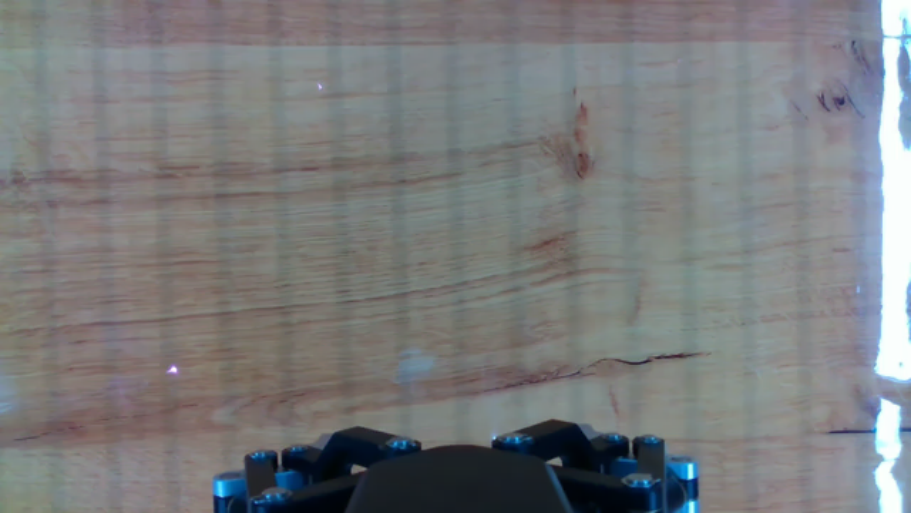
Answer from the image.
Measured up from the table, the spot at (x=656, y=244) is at 0.0cm.
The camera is 44.2cm above the table.
